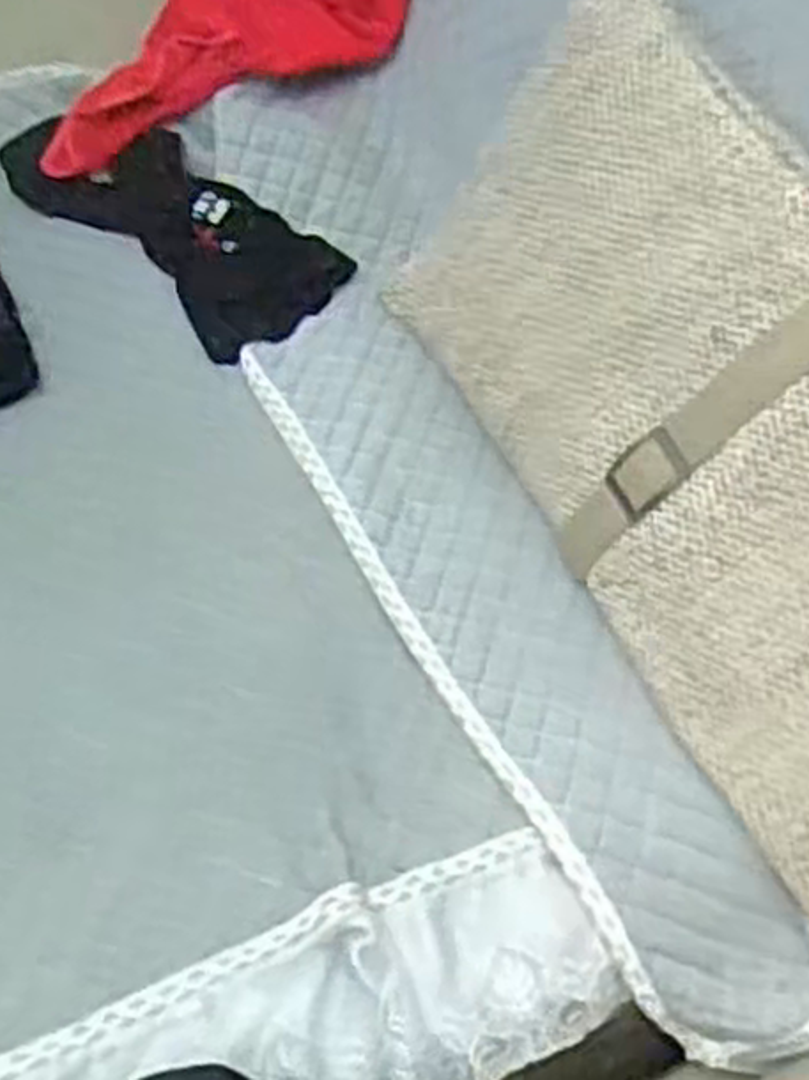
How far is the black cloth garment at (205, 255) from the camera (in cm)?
108.6
